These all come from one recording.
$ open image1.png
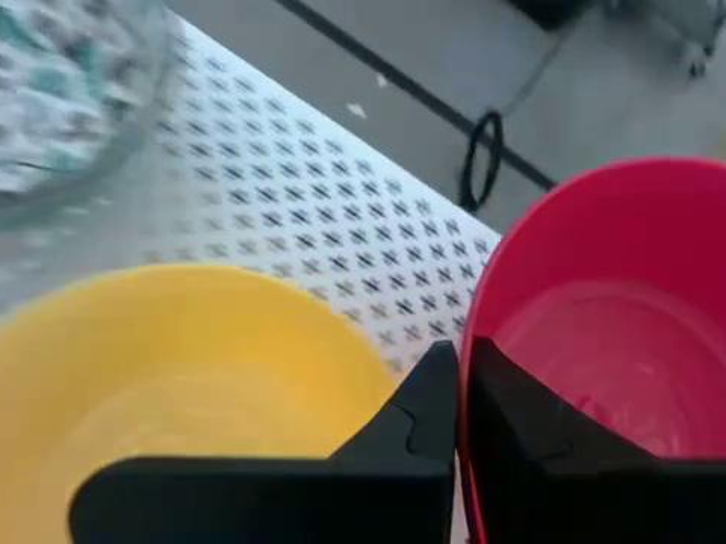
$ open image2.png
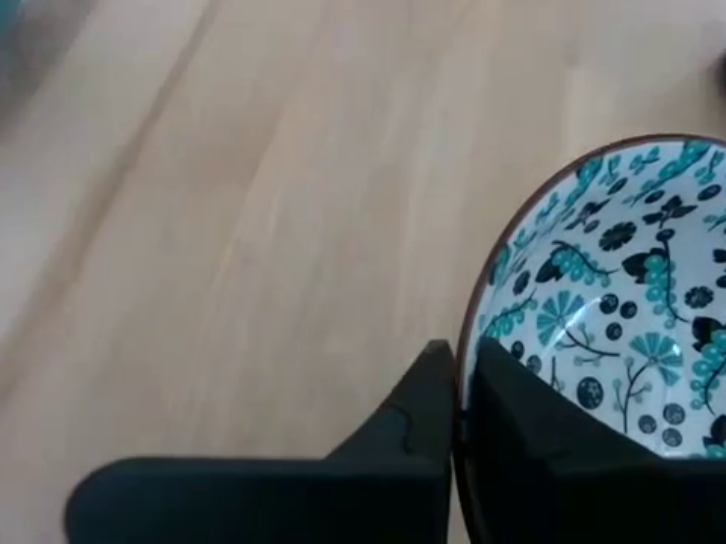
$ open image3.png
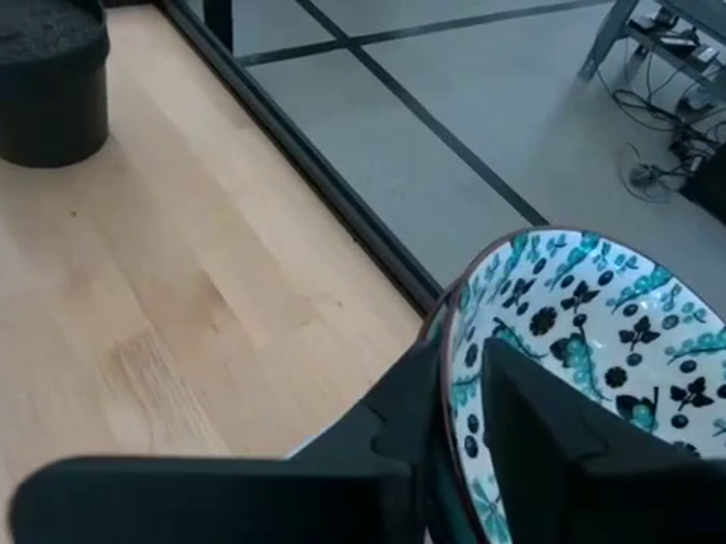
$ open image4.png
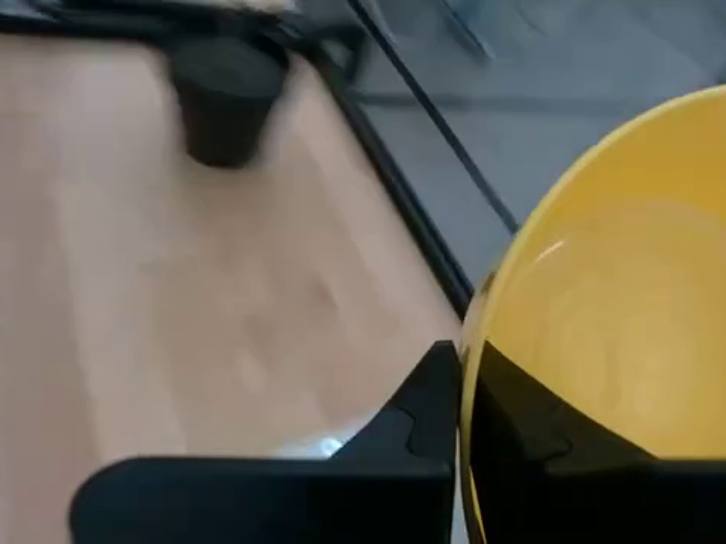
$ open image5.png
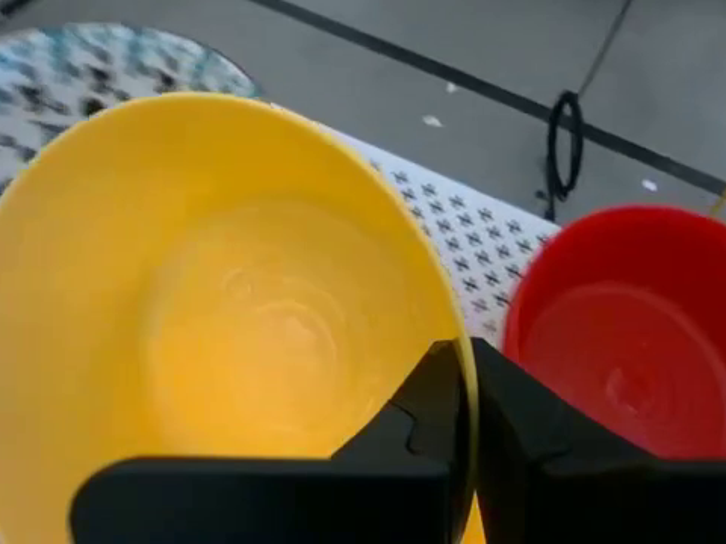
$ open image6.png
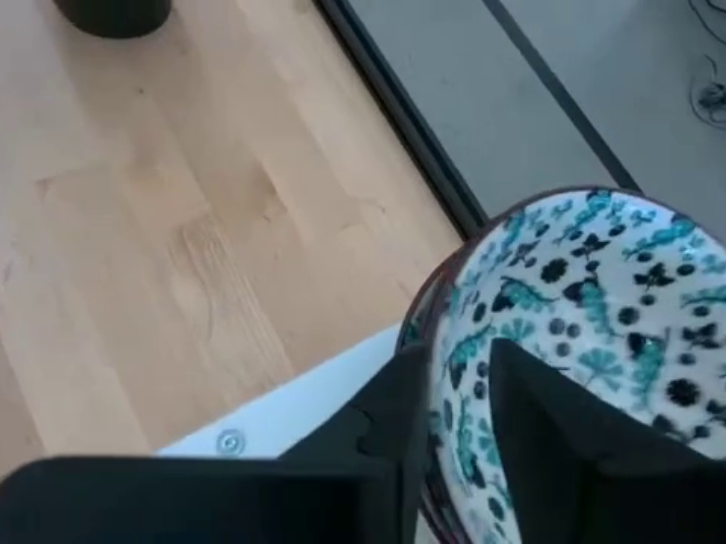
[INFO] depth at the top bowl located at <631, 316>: 16.3 cm
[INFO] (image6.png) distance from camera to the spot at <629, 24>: 184.1 cm
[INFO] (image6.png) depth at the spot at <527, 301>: 16.5 cm
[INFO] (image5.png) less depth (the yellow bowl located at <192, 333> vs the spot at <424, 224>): the yellow bowl located at <192, 333>
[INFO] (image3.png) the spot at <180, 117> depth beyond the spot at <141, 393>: 15.0 cm
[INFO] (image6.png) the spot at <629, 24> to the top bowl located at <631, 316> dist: 217.6 cm
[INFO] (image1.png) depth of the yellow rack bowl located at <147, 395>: 14.9 cm
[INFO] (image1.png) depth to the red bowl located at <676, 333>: 14.5 cm
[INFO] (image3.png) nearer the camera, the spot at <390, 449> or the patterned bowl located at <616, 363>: the spot at <390, 449>
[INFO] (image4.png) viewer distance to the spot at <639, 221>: 12.7 cm
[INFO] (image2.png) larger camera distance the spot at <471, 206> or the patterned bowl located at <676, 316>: the spot at <471, 206>
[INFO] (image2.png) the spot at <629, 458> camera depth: 5.4 cm
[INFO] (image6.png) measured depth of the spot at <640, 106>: 167.9 cm
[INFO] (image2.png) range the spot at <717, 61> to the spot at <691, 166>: 26.2 cm
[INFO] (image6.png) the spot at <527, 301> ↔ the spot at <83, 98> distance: 35.4 cm
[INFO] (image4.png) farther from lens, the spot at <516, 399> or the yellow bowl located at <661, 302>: the yellow bowl located at <661, 302>
